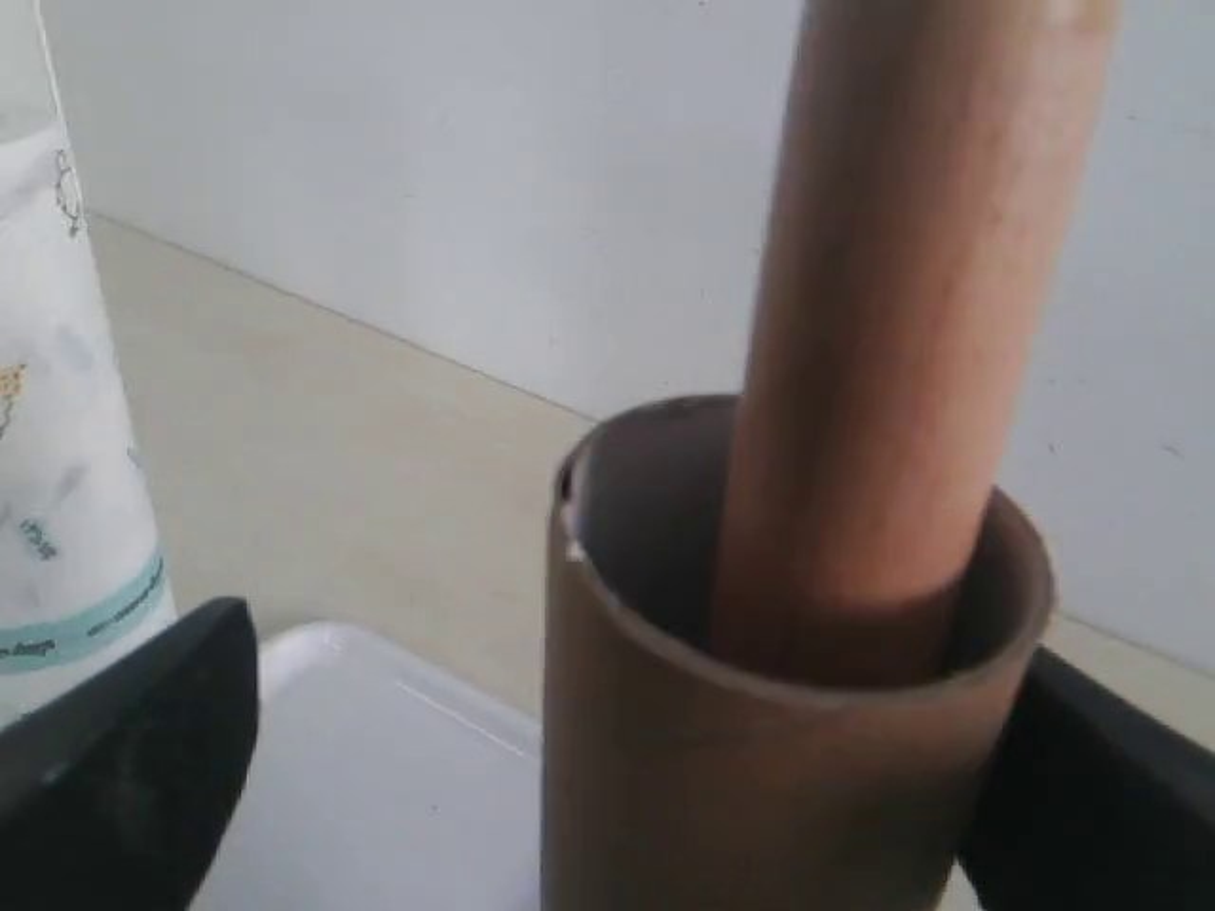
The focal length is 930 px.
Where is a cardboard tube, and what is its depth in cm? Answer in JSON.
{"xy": [938, 122], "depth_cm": 6.9}
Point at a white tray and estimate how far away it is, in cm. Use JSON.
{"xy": [393, 788], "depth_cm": 37.9}
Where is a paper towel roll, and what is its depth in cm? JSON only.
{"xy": [86, 596], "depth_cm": 34.6}
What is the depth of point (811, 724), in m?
0.078
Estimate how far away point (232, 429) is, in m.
0.612
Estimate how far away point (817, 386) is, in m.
0.082
